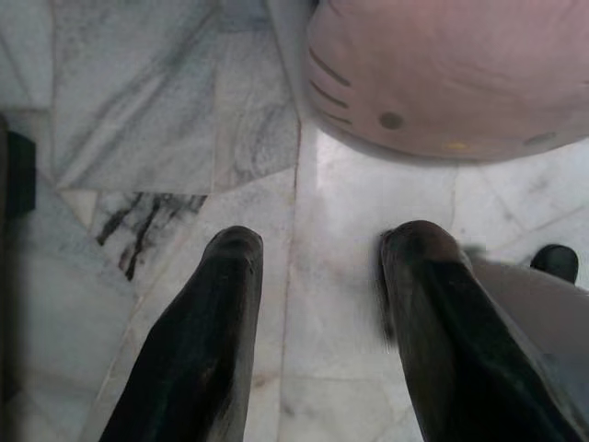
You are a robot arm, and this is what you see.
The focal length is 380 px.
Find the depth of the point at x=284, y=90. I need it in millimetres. about 601 millimetres
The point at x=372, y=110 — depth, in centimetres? about 46.9 centimetres
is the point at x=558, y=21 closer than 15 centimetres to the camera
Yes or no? no
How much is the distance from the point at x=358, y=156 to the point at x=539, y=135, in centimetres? about 24.6 centimetres
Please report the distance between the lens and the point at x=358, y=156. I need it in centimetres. about 59.5 centimetres
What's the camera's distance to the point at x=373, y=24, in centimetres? about 38.0 centimetres
